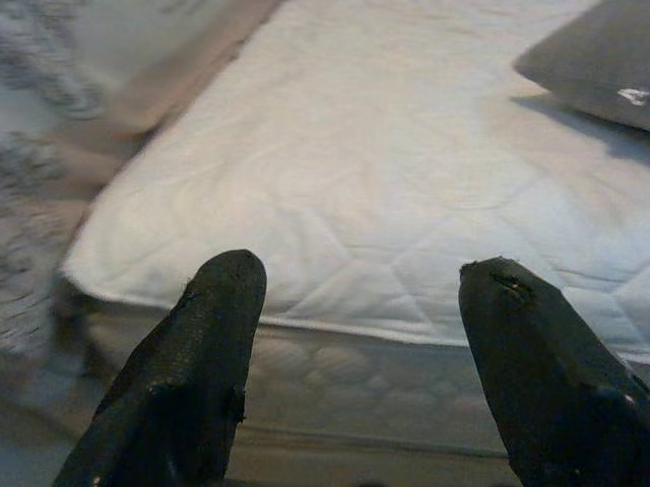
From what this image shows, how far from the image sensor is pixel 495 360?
0.083 metres

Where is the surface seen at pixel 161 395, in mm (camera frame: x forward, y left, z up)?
(58, 24, -21)

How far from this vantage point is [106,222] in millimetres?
485

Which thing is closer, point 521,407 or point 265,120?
point 521,407

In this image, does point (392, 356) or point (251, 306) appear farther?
point (392, 356)

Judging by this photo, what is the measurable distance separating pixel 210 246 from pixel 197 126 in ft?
0.893

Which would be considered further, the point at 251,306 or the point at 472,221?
the point at 472,221

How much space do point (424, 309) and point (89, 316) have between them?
374 mm

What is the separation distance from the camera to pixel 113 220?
0.486 meters

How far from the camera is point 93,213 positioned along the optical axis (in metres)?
0.501

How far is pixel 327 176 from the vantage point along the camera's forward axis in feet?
1.572

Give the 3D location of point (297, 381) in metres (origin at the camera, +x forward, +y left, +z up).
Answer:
(0.473, 0.038, -0.153)

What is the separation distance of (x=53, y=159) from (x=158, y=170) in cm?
11.7

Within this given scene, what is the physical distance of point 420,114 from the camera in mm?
551

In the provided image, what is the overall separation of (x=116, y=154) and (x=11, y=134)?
0.134 metres

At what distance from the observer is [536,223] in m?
0.390

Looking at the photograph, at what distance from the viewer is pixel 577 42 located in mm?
432

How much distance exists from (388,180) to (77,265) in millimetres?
359

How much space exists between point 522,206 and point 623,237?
8.8cm

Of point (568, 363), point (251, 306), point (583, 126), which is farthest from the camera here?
point (583, 126)

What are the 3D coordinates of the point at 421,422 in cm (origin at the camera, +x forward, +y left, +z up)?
(48.8, -10.8, -20.5)

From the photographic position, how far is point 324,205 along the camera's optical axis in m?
0.447

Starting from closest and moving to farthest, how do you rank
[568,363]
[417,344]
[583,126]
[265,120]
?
[568,363]
[417,344]
[583,126]
[265,120]
